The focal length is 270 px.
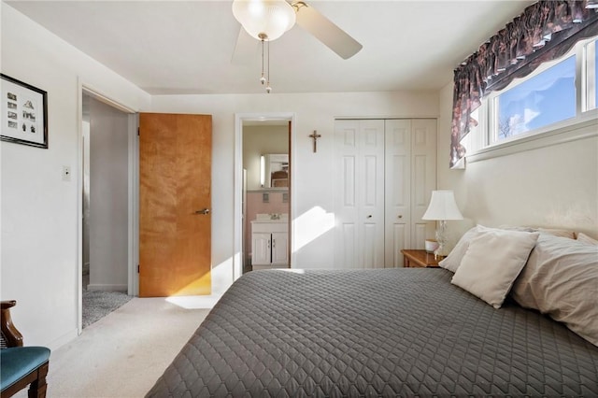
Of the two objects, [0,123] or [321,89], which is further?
[321,89]

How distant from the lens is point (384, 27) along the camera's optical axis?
1943mm

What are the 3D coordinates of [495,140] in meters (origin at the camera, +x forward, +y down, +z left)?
(2.29, -0.49, -1.64)

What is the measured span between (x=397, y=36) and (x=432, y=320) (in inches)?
77.3

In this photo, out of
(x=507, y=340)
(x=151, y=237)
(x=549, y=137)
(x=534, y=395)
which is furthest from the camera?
(x=151, y=237)

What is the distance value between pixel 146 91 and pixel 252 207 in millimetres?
2231

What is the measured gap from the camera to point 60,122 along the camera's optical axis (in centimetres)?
212

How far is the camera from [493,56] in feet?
6.74

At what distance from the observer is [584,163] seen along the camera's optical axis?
4.76 ft

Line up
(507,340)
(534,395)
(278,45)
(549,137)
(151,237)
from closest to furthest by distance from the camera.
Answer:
(534,395), (507,340), (549,137), (278,45), (151,237)

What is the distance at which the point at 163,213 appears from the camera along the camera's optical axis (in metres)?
3.12

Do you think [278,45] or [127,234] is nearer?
[278,45]

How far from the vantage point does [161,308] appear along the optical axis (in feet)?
9.25

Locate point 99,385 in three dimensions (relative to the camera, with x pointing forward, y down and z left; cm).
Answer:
(169, 115, 123)

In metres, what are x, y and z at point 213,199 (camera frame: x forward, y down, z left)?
(3.29, 0.01, 1.03)

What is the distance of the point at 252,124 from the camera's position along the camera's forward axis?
4.52 meters

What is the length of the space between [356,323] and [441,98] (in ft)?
9.80

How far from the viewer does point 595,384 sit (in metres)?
0.74

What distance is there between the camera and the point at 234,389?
74cm

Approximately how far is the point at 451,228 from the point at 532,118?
1293 mm

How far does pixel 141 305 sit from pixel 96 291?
2.95ft

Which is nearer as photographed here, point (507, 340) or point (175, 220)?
point (507, 340)

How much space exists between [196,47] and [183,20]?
0.34 metres
